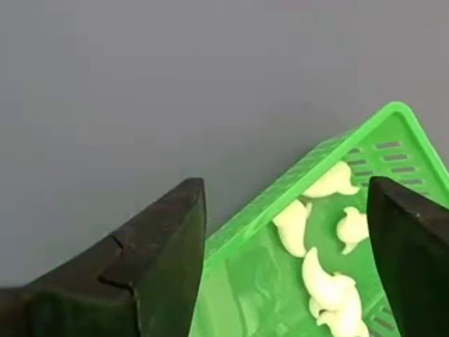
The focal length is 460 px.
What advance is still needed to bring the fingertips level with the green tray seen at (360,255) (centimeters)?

10.3 cm.

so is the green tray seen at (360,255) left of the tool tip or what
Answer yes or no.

No.

